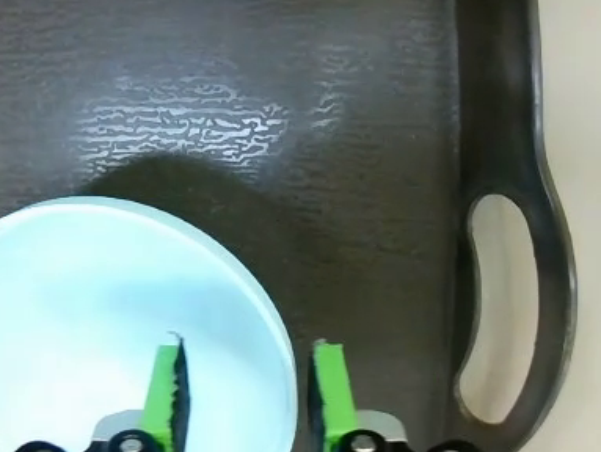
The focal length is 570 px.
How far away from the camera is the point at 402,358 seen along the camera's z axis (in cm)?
20.8

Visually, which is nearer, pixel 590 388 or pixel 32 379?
pixel 32 379

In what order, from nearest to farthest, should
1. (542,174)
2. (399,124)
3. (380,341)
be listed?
(542,174) < (399,124) < (380,341)

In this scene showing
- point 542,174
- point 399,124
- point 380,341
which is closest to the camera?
point 542,174

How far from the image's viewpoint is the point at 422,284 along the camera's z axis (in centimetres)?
19.9

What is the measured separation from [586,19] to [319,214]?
0.117 metres

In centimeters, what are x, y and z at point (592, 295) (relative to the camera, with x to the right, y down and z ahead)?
(11.4, 2.7, 20.1)

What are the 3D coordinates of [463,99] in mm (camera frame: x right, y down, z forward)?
(54, -41, 179)

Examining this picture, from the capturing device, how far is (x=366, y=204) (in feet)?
0.626

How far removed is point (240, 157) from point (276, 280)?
4.5cm

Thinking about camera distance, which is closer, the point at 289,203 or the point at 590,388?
the point at 289,203

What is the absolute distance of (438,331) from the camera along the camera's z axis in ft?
0.672

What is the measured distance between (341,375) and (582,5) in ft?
0.483

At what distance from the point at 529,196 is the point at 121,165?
13.4cm

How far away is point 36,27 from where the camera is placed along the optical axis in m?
0.173

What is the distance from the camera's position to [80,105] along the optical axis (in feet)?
0.593

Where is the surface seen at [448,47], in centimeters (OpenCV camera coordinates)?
(4.9, -5.7, 17.5)

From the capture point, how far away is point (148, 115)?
0.596ft

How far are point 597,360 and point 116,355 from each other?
0.608 feet

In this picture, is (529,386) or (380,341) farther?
(380,341)

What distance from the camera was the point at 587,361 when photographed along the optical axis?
21.0cm

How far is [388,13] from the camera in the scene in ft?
0.566
